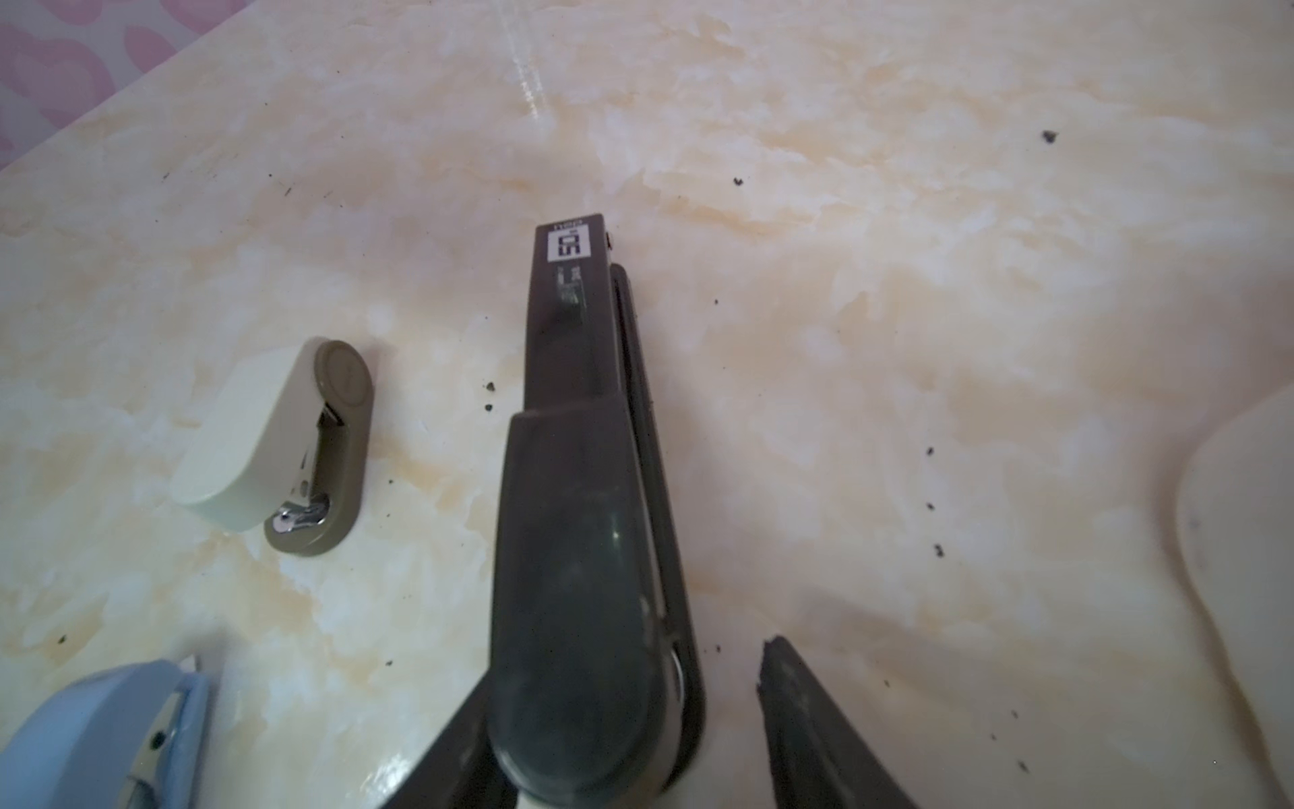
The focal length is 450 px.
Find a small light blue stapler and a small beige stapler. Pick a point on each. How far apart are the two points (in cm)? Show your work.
Small light blue stapler: at (105, 745), depth ≈ 10.7 cm
Small beige stapler: at (271, 464), depth ≈ 12.5 cm
Gap across the image ≈ 6.5 cm
Depth gap = 12.5 - 10.7 = 1.8 cm
Total distance = √(gap across the image² + depth gap²) = √(6.5² + 1.8²) = 6.7 cm
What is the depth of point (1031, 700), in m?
0.11
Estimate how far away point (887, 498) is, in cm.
13.0
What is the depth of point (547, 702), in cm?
6.5
